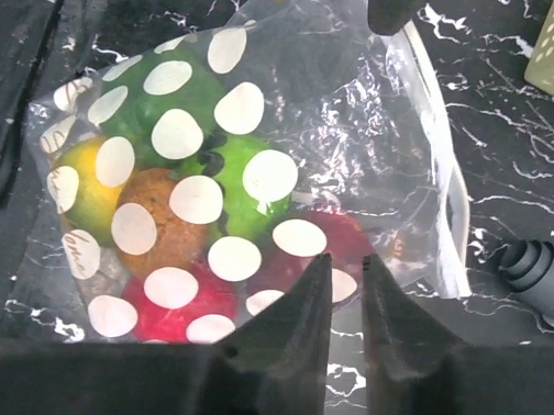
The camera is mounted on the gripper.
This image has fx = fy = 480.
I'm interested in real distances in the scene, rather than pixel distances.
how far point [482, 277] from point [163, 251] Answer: About 0.271 m.
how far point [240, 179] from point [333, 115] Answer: About 0.060 m.
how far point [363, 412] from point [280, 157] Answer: About 0.247 m.
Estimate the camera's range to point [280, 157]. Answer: About 0.256 m.
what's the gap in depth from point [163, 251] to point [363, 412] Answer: About 0.109 m.
